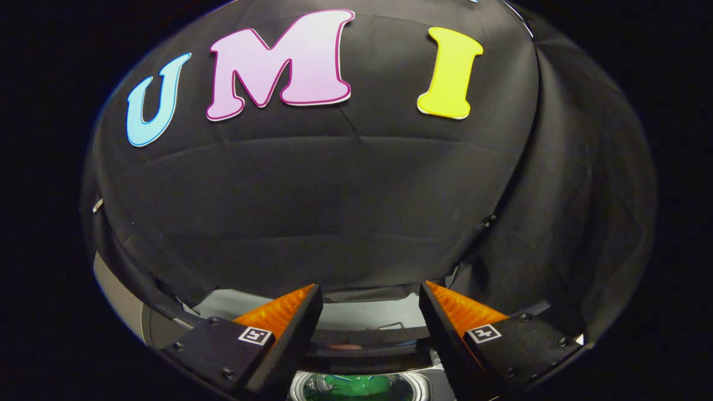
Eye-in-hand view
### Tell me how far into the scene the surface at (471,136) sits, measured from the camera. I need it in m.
0.440 m

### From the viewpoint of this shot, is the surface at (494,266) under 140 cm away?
yep

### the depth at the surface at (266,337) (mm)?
64 mm

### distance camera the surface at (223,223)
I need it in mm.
511 mm

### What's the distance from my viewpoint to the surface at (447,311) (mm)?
97 mm

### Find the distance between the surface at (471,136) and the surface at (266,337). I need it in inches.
22.7 in

